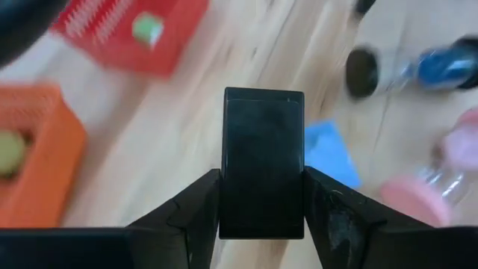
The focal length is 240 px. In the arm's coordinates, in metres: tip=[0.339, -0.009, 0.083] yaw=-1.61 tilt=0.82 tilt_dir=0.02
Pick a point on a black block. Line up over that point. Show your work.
Black block: at (263, 161)
Where the gripper would land: (262, 179)
Offset right in the picture ≈ 0.001 m
Offset up in the picture ≈ 0.003 m
Picture right, in the arm's axes = (cos(yaw), sin(yaw)) = (cos(-1.61), sin(-1.61)) = (-0.039, -0.999)
Picture up, in the arm's axes = (-sin(yaw), cos(yaw)) = (0.999, -0.039)
Move = offset right · picture right + offset up · picture up = 0.001 · (-0.039, -0.999) + 0.003 · (0.999, -0.039) = (0.003, -0.001) m
Goal = tip + move = (0.339, -0.009) + (0.003, -0.001) = (0.342, -0.010) m
Length of the move = √(0.003² + (-0.001)²) = 0.003 m
Lined up before moving (within 0.02 m)? 0.003 < 0.02, so yes
